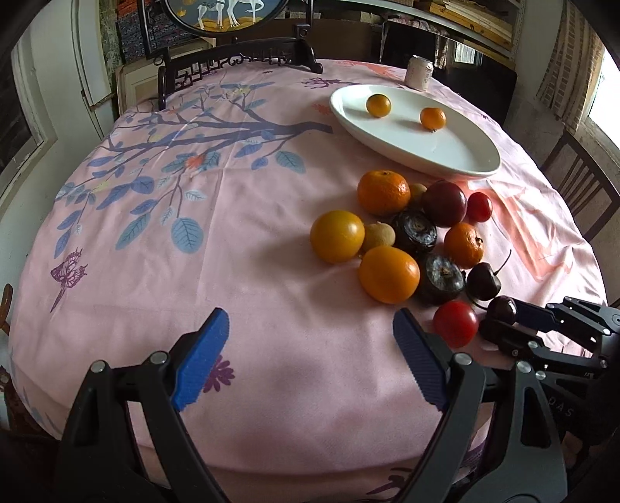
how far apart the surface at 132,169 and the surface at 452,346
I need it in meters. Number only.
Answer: 0.382
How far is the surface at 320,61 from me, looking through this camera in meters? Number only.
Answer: 0.556
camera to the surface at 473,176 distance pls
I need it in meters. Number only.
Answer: 0.199
